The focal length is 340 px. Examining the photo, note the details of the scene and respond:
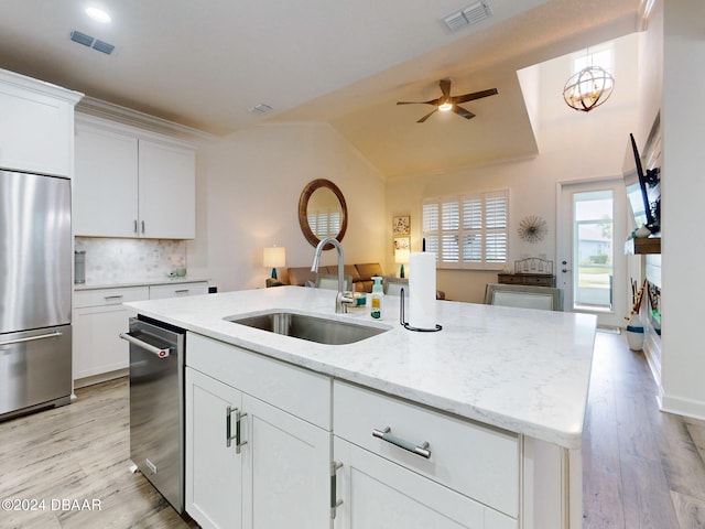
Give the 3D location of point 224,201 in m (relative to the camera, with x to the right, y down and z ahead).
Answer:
(-1.69, -0.83, 4.46)

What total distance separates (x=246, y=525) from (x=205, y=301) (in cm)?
114

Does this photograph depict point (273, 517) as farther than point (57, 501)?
No

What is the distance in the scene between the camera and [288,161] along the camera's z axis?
5.37 m

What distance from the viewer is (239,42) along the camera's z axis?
2.51 m

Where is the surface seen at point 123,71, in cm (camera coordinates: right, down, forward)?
(-192, -162, 285)

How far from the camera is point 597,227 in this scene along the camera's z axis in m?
5.37

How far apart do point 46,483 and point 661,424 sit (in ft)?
12.4

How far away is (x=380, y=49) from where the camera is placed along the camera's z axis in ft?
8.61

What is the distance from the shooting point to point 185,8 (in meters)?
2.15

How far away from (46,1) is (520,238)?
6.23 meters

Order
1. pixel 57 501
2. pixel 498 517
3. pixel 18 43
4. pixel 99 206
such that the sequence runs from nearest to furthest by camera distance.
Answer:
pixel 498 517 < pixel 57 501 < pixel 18 43 < pixel 99 206

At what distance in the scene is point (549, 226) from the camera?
222 inches

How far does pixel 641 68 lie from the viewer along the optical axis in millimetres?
4238

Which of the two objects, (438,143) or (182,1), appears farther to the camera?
(438,143)

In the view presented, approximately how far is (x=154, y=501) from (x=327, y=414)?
54.1 inches

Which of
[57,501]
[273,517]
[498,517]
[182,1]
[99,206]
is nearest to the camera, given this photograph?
[498,517]

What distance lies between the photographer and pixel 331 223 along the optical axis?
20.0ft

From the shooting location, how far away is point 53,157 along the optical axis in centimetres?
260

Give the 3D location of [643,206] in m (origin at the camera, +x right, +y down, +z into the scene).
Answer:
(2.60, -0.52, 3.03)

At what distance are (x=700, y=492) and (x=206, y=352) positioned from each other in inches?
97.0

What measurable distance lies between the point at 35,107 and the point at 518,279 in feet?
19.9

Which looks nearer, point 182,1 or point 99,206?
point 182,1
